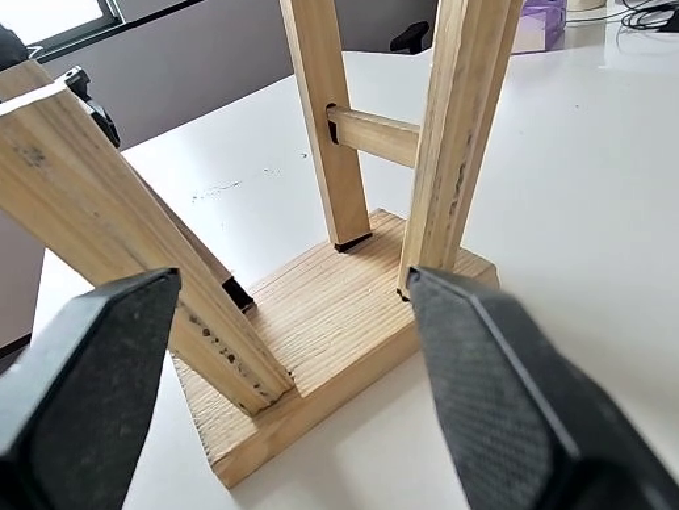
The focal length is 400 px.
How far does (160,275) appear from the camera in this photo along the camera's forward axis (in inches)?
3.50

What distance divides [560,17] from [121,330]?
0.78 metres

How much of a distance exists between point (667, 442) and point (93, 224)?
273mm

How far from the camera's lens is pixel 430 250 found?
0.741 feet

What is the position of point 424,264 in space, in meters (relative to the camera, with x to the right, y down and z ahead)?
(0.049, 0.006, 0.233)

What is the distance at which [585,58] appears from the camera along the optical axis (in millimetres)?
581

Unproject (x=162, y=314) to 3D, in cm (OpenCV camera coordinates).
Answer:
(-4.0, 1.4, 8.8)

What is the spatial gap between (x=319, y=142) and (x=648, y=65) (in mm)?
478

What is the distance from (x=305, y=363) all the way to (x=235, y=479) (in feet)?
0.25

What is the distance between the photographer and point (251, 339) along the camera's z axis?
0.673 feet

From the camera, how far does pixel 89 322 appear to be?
2.50 inches

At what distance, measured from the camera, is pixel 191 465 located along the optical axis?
0.826 ft

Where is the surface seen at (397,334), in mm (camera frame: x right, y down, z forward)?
(37, 51, 261)

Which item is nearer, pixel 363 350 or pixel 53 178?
pixel 53 178

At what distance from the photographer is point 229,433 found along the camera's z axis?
9.01 inches

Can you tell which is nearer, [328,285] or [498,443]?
[498,443]

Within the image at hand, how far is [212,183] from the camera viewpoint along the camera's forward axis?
0.59 meters

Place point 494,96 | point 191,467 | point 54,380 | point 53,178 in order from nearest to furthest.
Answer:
point 54,380, point 53,178, point 494,96, point 191,467

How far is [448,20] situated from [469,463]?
0.517ft

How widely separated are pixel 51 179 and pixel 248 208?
15.62 inches

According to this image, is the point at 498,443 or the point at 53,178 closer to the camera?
the point at 498,443

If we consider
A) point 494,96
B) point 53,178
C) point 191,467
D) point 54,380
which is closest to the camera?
point 54,380

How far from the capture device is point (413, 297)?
0.10 m
